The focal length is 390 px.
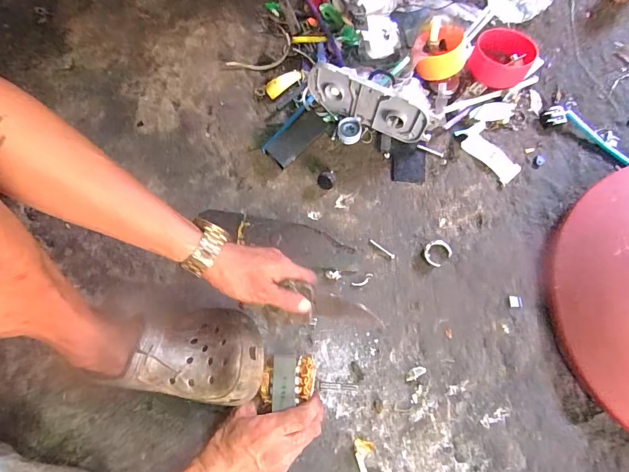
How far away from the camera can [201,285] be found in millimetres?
558

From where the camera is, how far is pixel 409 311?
21.13 inches

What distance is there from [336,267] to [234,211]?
0.182m

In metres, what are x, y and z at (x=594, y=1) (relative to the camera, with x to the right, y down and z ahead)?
(0.449, -0.375, 0.620)

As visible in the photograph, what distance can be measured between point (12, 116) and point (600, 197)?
2.140 feet

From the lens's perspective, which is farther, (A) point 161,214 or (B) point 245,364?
(B) point 245,364

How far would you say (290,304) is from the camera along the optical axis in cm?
43.1

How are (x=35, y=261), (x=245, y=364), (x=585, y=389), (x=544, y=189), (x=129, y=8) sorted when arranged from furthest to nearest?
(x=129, y=8)
(x=544, y=189)
(x=585, y=389)
(x=245, y=364)
(x=35, y=261)

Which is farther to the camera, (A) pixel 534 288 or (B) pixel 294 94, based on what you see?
(B) pixel 294 94

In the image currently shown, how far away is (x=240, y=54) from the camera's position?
654mm

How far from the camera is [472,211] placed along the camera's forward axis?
0.564 meters

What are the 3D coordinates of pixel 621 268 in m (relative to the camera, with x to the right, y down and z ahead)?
(0.375, 0.040, 0.472)

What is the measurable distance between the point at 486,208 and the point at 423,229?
0.096 metres

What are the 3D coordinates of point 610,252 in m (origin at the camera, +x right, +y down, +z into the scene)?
(0.369, 0.021, 0.482)

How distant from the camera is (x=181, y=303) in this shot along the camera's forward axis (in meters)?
0.559

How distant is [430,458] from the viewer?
0.480 meters

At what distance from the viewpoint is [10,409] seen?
0.522 meters

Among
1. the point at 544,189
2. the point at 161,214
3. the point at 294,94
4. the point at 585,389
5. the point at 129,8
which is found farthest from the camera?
the point at 129,8

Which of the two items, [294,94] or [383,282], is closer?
[383,282]

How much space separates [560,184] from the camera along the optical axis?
562mm

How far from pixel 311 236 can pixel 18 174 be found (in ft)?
1.130

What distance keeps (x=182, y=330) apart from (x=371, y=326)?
24.6 cm

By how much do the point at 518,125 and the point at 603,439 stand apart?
17.07 inches
